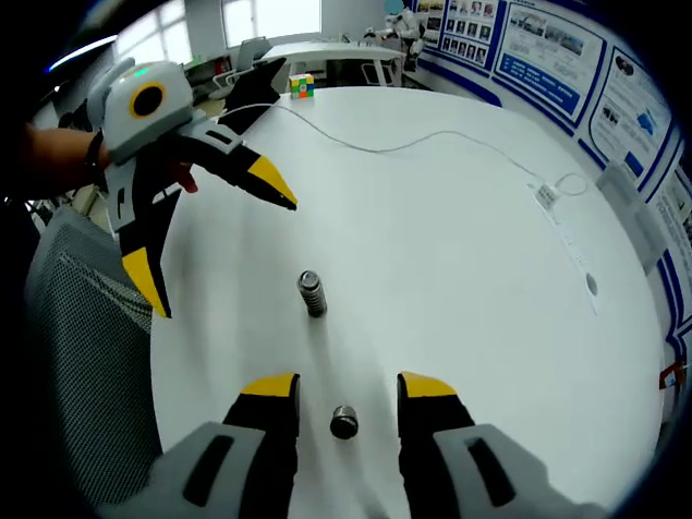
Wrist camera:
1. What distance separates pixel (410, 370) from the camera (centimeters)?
16.3 centimeters
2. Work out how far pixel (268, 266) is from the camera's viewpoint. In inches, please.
8.3 inches
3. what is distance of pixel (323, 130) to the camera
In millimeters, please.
357 millimeters
